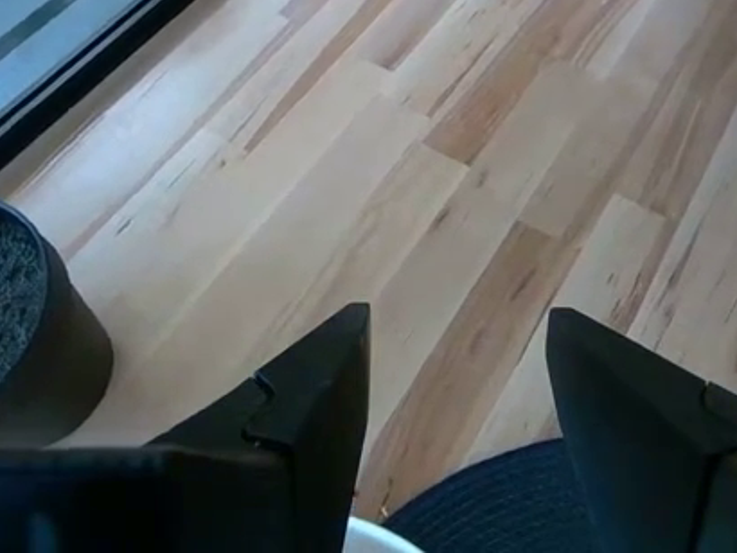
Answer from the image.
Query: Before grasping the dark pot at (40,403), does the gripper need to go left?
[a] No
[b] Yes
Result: [b]
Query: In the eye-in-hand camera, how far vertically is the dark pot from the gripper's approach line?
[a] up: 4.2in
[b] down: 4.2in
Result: [b]
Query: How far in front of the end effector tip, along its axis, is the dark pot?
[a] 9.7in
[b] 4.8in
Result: [b]
